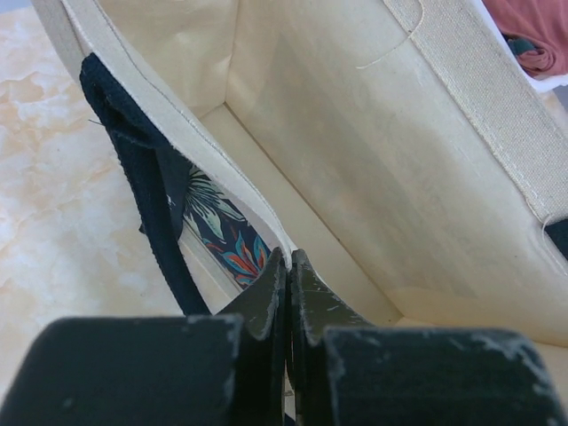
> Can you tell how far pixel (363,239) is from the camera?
~32.9 cm.
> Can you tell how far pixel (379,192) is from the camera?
~27.3 cm.
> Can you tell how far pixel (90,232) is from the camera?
~31.7 cm.
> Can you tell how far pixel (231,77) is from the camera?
~31.6 cm.
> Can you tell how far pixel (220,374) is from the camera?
~3.2 cm.
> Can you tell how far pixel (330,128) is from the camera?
~27.1 cm.
